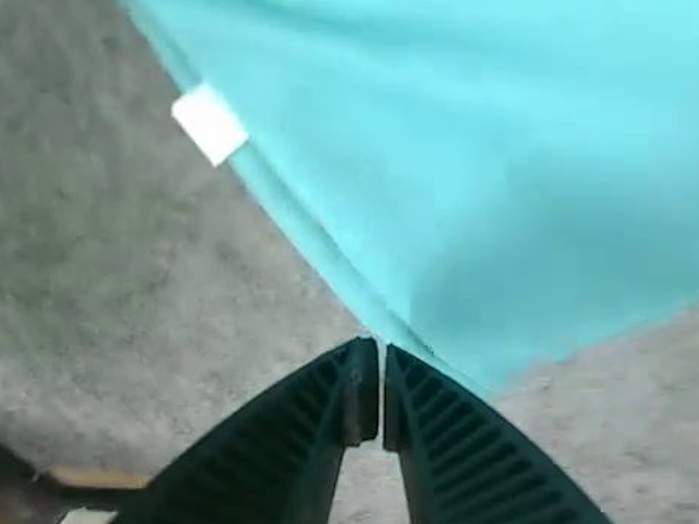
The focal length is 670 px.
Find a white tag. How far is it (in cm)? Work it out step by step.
Position in the image: (212, 125)
Opposite edges: (185, 92), (234, 152)
Span in the image = sqrt((234 - 185)**2 + (152 - 92)**2) = 77 px
Real span ~ 1.7 cm
Distance = focal length * real span / span in the image = 670 * 1.7 / 77 = 14.8 cm
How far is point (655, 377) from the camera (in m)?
0.193
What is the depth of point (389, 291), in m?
0.183
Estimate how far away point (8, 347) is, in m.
0.208
